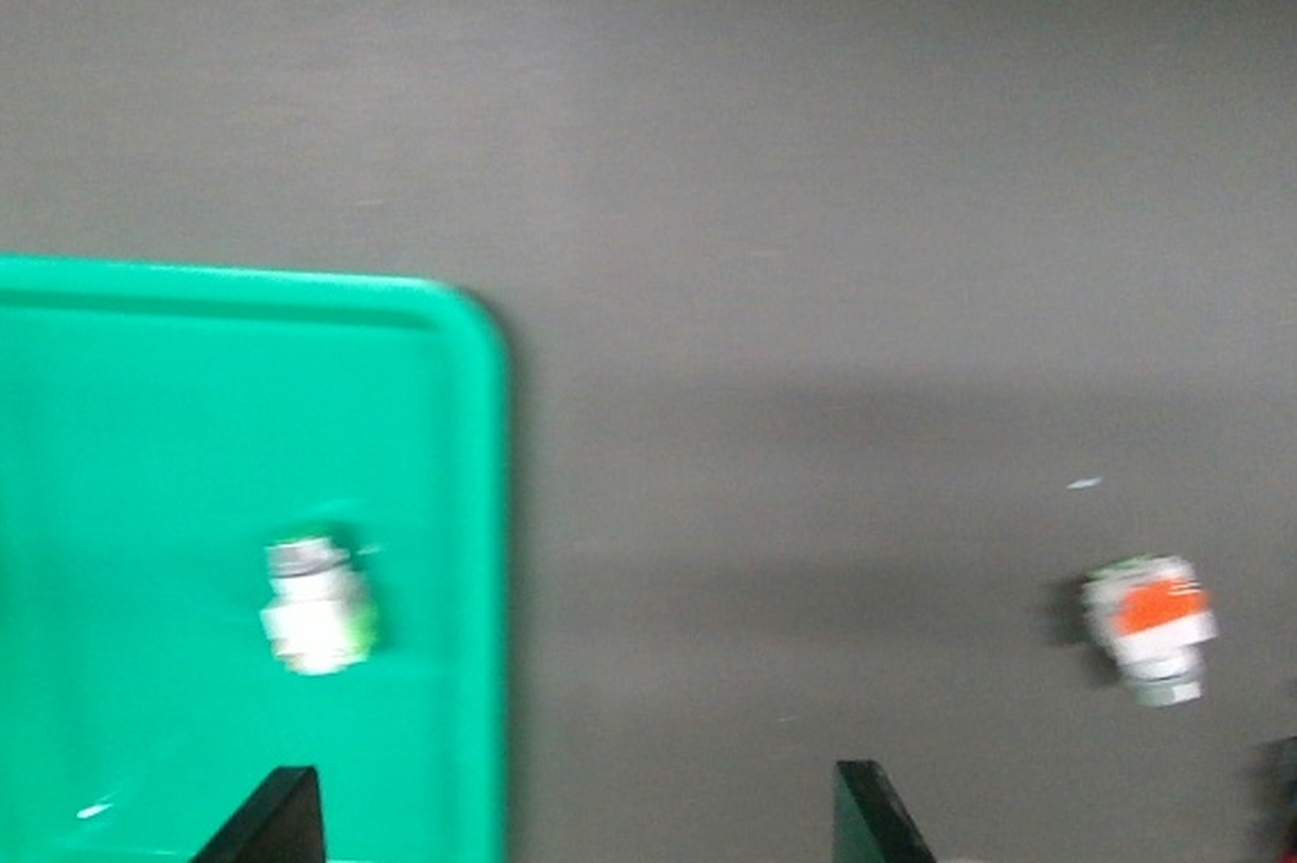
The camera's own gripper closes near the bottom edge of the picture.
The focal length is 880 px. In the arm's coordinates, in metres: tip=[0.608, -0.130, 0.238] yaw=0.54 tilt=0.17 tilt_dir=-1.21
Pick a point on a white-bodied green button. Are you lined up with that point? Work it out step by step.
White-bodied green button: pixel (321, 606)
Where the gripper would land: (630, 491)
Gap right in the picture ≈ -0.135 m
Gap up in the picture ≈ -0.042 m
Picture right, in the arm's axes = (cos(yaw), sin(yaw)) = (cos(0.54), sin(0.54)) = (0.858, 0.514)
Picture up, in the arm's axes = (-sin(yaw), cos(yaw)) = (-0.514, 0.858)
Move = gap right · picture right + gap up · picture up = -0.135 · (0.858, 0.514) + (-0.042) · (-0.514, 0.858) = (-0.094, -0.105) m
Target = tip + move = (0.608, -0.130) + (-0.094, -0.105) = (0.514, -0.235) m
Distance to move = √((-0.094)² + (-0.105)²) = 0.141 m
Lined up (within 0.02 m)? 0.141 ≥ 0.02, so no
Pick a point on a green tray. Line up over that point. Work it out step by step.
Green tray: pixel (111, 394)
Where the gripper would land: (630, 491)
Gap right in the picture ≈ -0.231 m
Gap up in the picture ≈ 0.050 m
Picture right, in the arm's axes = (cos(yaw), sin(yaw)) = (cos(0.54), sin(0.54)) = (0.858, 0.514)
Picture up, in the arm's axes = (-sin(yaw), cos(yaw)) = (-0.514, 0.858)
Move = gap right · picture right + gap up · picture up = -0.231 · (0.858, 0.514) + 0.050 · (-0.514, 0.858) = (-0.224, -0.076) m
Target = tip + move = (0.608, -0.130) + (-0.224, -0.076) = (0.384, -0.206) m
Distance to move = √((-0.224)² + (-0.076)²) = 0.237 m
Already lined up (within 0.02 m)? 0.237 ≥ 0.02, so no
